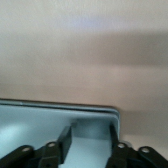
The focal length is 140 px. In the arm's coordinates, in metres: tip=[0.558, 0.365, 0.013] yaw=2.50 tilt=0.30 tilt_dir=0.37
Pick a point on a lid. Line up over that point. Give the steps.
Lid: pixel (28, 123)
Going straight down, the gripper lands at: (92, 128)
Error right in the picture: about -0.089 m
Error up in the picture: about -0.001 m
Picture right, in the arm's axes = (cos(yaw), sin(yaw)) = (cos(2.50), sin(2.50)) = (-0.801, 0.598)
Picture up, in the arm's axes = (-sin(yaw), cos(yaw)) = (-0.598, -0.801)
Move = error right * picture right + error up * picture up = -0.089 * (-0.801, 0.598) + (-0.001) * (-0.598, -0.801) = (0.072, -0.052) m
New position = tip + move = (0.558, 0.365) + (0.072, -0.052) = (0.630, 0.313) m
Length of the move = sqrt(0.072^2 + (-0.052)^2) = 0.089 m
Already lined up (within 0.02 m)? 0.089 >= 0.02, so no
